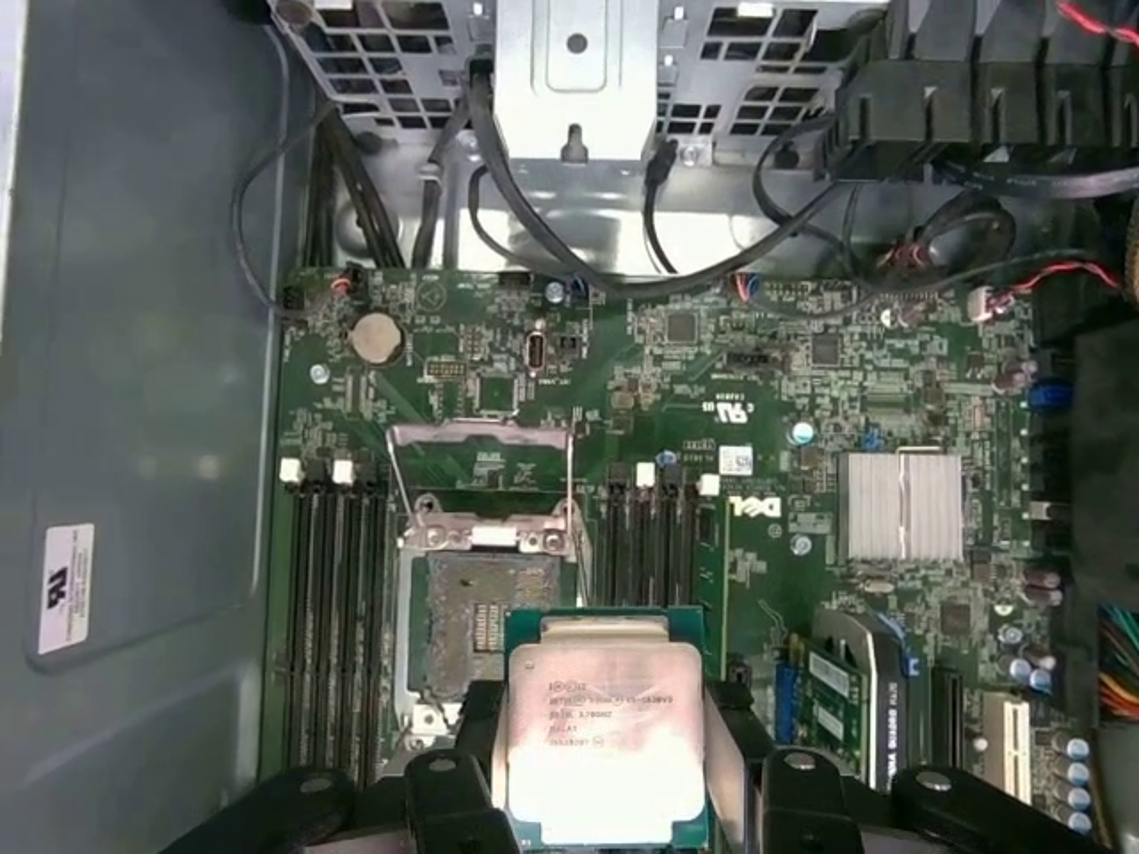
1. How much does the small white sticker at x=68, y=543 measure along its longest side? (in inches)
1.2 in
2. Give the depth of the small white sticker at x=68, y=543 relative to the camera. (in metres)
0.172 m
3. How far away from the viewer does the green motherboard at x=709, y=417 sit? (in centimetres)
28.2 cm
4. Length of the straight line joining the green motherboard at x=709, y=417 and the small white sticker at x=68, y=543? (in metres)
0.214 m
